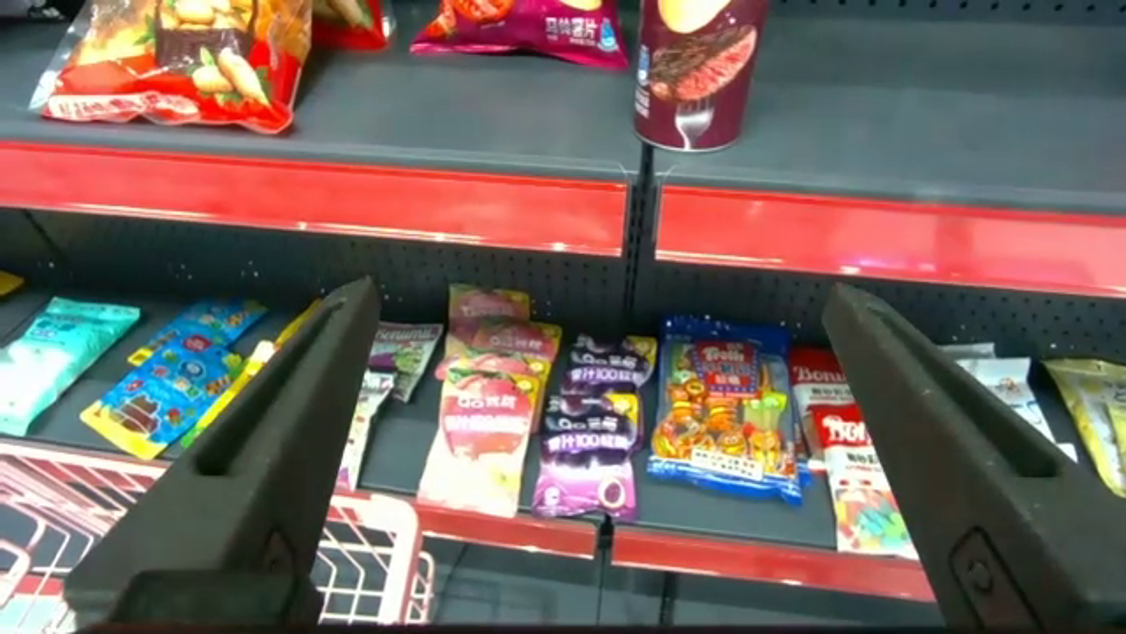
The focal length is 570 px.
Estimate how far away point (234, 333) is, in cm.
77.9
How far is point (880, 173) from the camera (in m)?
0.296
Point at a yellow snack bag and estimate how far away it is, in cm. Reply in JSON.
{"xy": [1088, 377], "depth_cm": 72.6}
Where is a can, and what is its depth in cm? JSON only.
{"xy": [701, 34], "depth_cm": 28.5}
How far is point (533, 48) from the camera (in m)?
0.429
